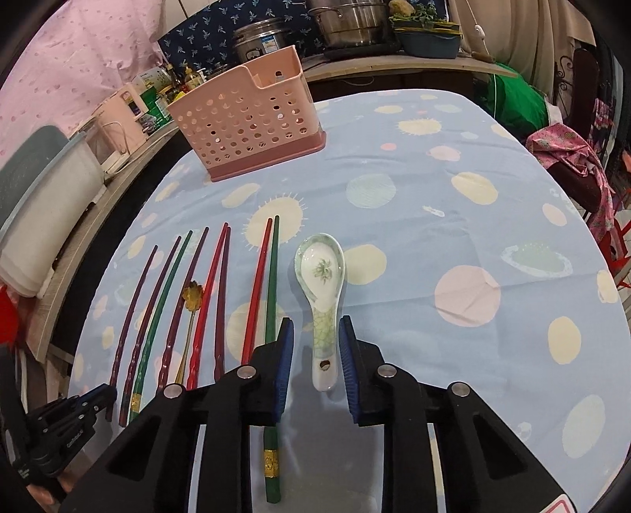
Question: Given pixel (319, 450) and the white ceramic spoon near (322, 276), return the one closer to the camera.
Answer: That would be pixel (319, 450).

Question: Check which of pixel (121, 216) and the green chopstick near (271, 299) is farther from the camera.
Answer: My answer is pixel (121, 216).

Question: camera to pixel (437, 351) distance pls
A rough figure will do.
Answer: Its depth is about 0.13 meters.

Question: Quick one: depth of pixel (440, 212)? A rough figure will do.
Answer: It's roughly 0.18 meters from the lens.

